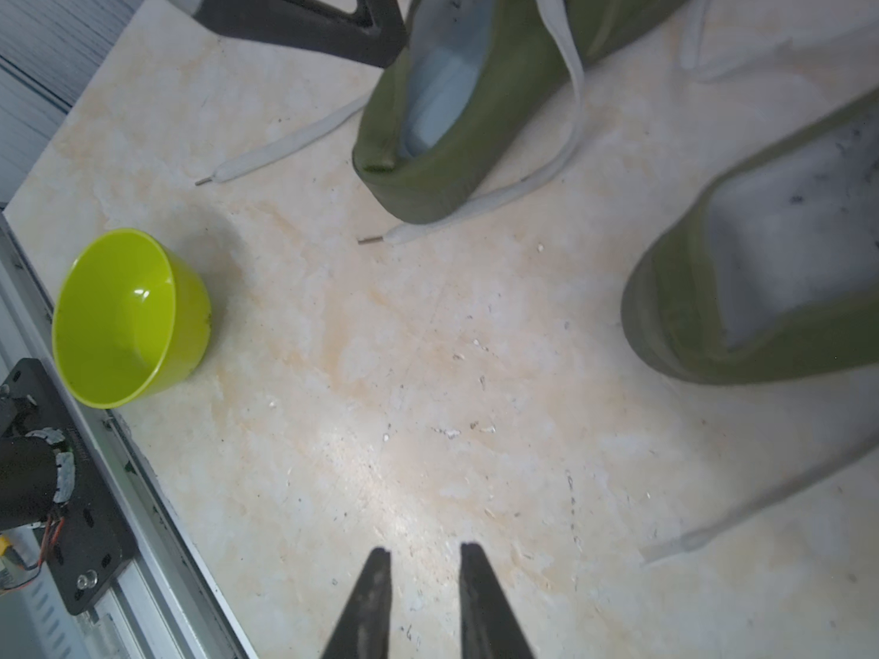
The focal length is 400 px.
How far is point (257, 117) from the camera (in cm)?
31.3
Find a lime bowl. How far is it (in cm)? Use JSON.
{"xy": [133, 308], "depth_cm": 30.8}
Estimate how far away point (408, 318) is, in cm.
25.4
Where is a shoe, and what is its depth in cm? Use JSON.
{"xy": [825, 264], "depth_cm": 18.0}
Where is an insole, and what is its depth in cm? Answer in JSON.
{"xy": [817, 222], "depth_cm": 18.1}
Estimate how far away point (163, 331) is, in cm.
30.6
